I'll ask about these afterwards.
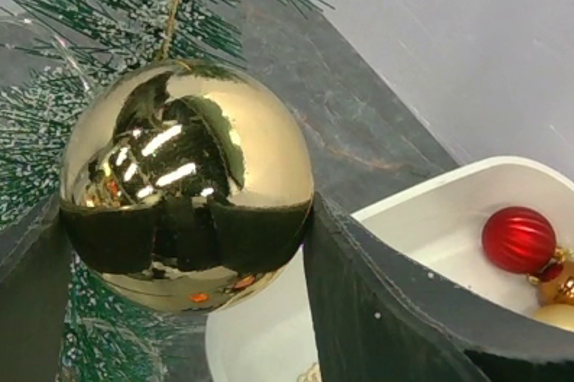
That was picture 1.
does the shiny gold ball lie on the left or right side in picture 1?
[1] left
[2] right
[1]
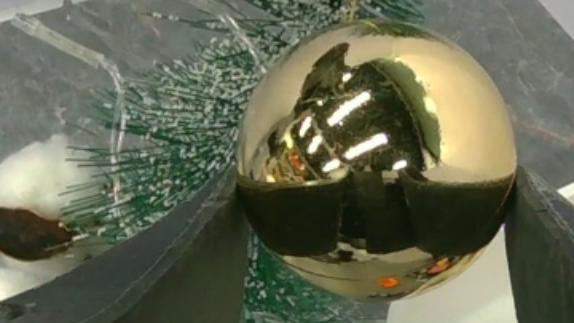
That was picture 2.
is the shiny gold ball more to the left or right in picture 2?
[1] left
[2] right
[2]
